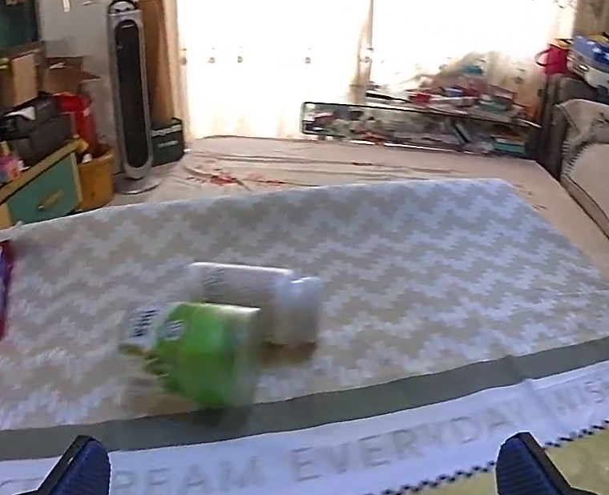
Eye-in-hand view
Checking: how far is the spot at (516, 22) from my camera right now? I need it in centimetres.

248 cm

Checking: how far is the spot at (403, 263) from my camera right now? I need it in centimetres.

40 cm

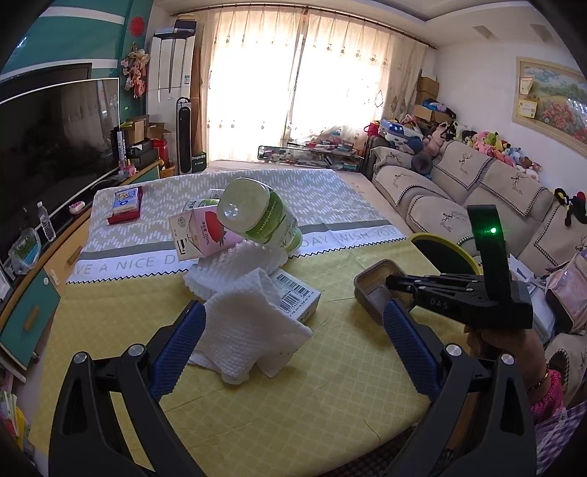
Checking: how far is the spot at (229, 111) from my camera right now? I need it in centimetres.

249 cm

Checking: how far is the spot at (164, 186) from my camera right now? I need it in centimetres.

44 cm

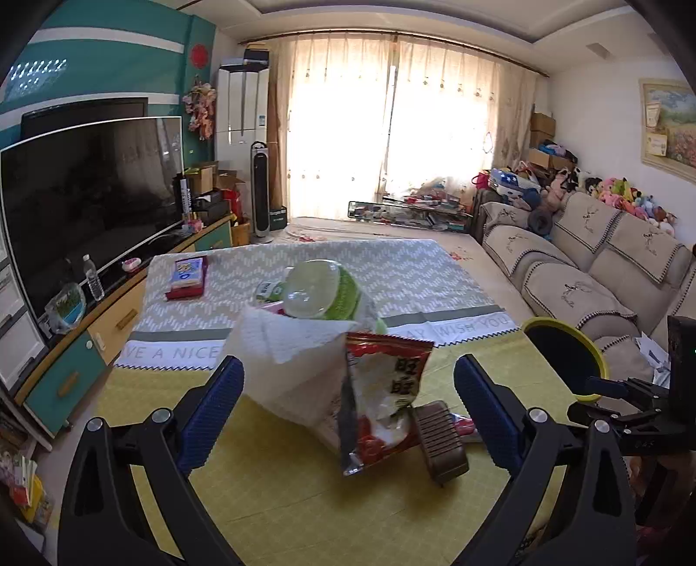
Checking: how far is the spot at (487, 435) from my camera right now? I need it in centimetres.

7 cm

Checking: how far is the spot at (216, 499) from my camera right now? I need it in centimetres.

15 cm

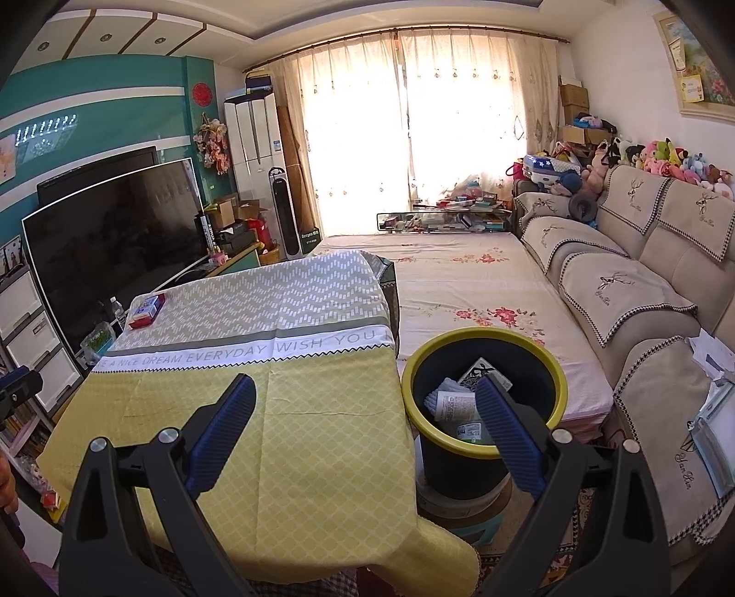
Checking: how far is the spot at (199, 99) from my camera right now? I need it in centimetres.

183 cm

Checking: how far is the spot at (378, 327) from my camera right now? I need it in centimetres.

41 cm

